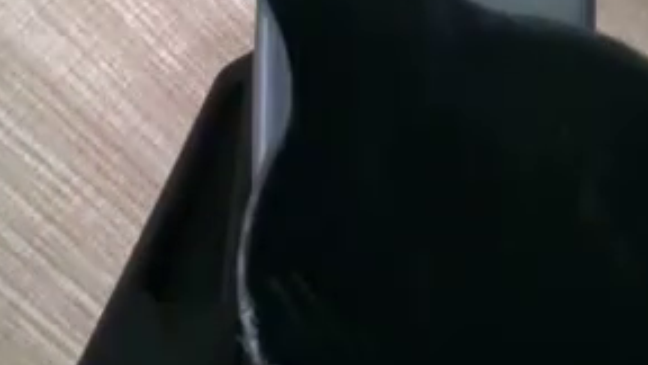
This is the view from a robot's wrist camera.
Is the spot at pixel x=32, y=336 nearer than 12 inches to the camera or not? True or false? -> true
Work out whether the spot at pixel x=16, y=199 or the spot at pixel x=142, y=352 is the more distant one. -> In terms of distance to the camera, between the spot at pixel x=16, y=199 and the spot at pixel x=142, y=352 the larger belongs to the spot at pixel x=16, y=199.
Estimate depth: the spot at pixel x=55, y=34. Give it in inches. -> The spot at pixel x=55, y=34 has a depth from the camera of 8.6 inches.
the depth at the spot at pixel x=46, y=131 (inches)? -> Judging by eye, the spot at pixel x=46, y=131 is 8.7 inches from the camera.
